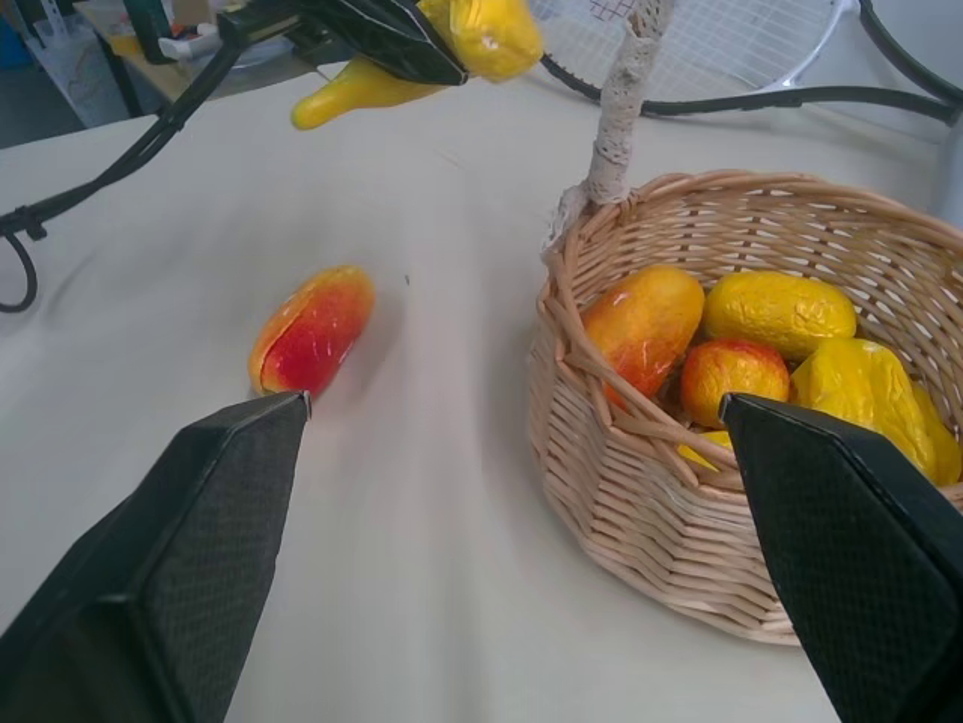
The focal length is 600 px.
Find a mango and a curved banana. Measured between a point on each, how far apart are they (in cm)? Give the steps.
Mango: at (298, 353), depth ≈ 29.8 cm
Curved banana: at (492, 36), depth ≈ 20.8 cm
Gap in the image plane ≈ 14.5 cm
Depth gap = 29.8 - 20.8 = 9.0 cm
Straight-line distance = sqrt(gap in the image plane^2 + depth gap^2) = sqrt(14.5^2 + 9.0^2) = 17.1 cm
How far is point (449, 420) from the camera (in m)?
0.317
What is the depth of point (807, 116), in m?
0.573
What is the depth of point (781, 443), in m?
0.083
